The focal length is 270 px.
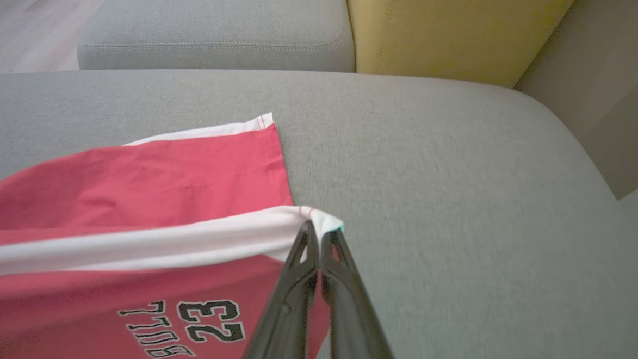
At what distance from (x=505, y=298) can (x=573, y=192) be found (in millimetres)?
165

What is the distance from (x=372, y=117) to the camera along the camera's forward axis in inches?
13.24

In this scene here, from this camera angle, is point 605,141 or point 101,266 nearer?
point 101,266

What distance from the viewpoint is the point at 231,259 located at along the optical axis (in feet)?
0.357

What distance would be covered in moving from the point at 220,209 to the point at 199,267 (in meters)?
0.139

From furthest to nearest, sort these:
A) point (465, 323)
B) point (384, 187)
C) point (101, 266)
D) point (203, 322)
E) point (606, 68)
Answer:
point (606, 68) > point (384, 187) > point (465, 323) > point (203, 322) > point (101, 266)

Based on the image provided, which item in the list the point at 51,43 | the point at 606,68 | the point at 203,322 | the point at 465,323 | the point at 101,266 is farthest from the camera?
the point at 51,43

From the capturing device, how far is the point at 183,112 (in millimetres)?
328

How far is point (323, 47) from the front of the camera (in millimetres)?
536

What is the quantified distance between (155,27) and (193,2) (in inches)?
4.04

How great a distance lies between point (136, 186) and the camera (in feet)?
0.813

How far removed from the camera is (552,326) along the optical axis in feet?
0.709

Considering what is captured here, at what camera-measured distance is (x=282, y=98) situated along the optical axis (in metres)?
0.351

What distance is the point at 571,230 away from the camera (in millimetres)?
266

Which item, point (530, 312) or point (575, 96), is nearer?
point (530, 312)

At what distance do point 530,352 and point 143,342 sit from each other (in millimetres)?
274

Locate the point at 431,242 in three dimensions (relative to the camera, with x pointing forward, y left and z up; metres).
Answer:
(0.247, -0.103, -0.057)

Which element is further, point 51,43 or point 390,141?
point 51,43

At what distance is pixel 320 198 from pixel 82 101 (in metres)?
0.339

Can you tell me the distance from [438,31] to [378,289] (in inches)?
15.77

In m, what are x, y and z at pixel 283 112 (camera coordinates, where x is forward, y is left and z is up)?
(0.333, 0.042, 0.081)

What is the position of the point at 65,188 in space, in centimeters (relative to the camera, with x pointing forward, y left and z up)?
(23.3, 22.6, -0.8)

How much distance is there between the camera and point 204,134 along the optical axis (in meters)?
0.294
